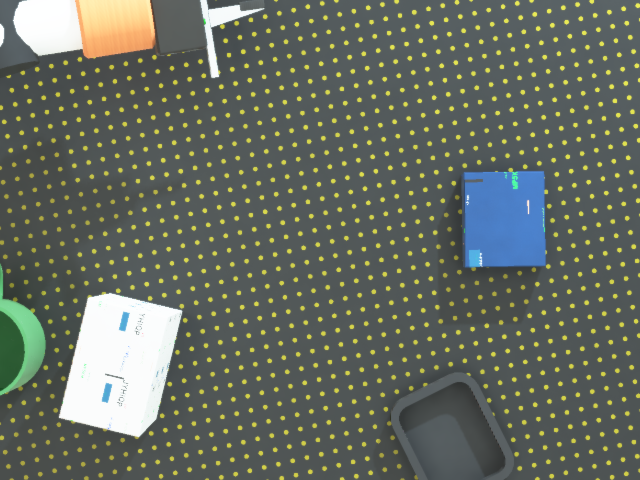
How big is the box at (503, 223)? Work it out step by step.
Physical span ≈ 8.2 cm
Opposite edges: (502, 172), (504, 266)
Span in the image = sqrt((504 - 502)^2 + (266 - 172)^2) = 94 px
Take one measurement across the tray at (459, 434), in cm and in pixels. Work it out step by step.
Physical span ≈ 8.3 cm
Opposite edges: (409, 460), (494, 417)
Span in the image = sqrt((494 - 409)^2 + (460 - 417)^2) = 95 px
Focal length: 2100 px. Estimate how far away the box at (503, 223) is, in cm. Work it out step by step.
Depth = focal length * physical span / span in the image = 2100 * 8.2 / 94 = 183.2 cm
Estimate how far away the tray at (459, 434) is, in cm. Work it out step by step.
Depth = focal length * physical span / span in the image = 2100 * 8.3 / 95 = 183.5 cm
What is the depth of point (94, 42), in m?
1.708
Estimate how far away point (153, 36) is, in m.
1.718
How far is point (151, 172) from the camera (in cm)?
185.5
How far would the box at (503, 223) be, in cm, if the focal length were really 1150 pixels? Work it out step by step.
Depth = focal length * physical span / span in the image = 1150 * 8.2 / 94 = 100.3 cm
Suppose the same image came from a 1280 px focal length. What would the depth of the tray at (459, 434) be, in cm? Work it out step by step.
Depth = focal length * physical span / span in the image = 1280 * 8.3 / 95 = 111.8 cm
